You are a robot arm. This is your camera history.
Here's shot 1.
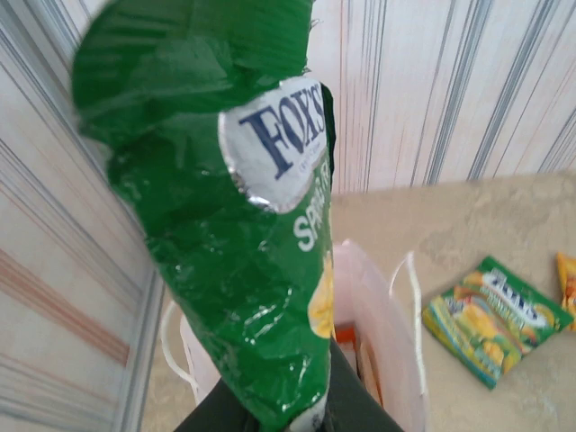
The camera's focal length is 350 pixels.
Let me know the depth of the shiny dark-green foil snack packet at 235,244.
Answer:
5.5 cm
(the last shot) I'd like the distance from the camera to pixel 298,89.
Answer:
6.4 cm
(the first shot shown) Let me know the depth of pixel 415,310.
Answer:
51.3 cm
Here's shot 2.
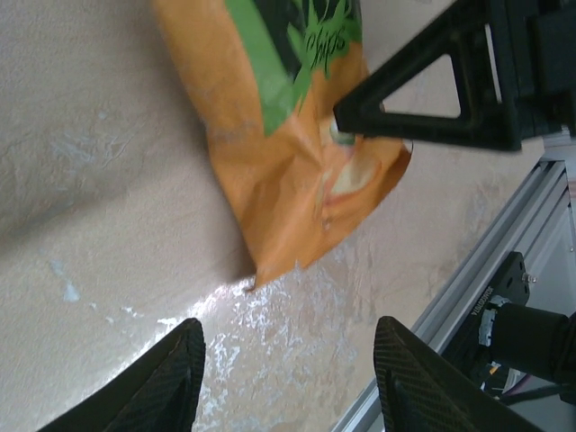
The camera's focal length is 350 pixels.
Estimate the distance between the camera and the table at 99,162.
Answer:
14.7 cm
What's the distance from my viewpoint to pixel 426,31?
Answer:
13.9 cm
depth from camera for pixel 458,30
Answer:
13.2 cm
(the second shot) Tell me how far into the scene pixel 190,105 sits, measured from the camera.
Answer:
16.9 cm
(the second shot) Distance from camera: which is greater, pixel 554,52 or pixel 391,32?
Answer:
pixel 391,32
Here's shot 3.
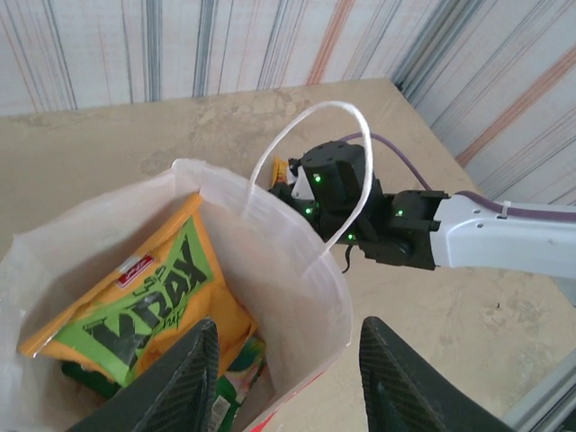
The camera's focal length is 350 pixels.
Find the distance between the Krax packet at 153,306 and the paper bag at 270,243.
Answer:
10.6 cm
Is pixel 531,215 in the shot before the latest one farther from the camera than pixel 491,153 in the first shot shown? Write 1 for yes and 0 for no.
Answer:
0
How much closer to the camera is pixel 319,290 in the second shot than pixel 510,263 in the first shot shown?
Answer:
34.4 cm
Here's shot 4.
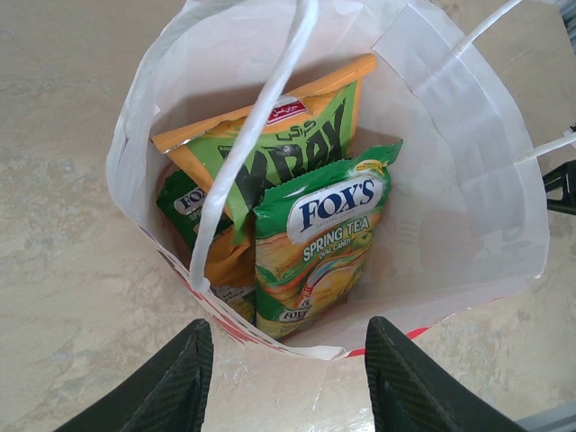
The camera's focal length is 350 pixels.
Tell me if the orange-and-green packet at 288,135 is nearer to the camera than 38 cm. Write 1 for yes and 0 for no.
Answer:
1
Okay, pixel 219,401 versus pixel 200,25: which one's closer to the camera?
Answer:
pixel 200,25
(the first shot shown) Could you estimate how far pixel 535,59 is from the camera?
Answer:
50.7 cm
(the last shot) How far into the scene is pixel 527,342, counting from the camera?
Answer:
48.5 cm
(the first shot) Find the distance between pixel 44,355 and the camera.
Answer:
41.1 cm
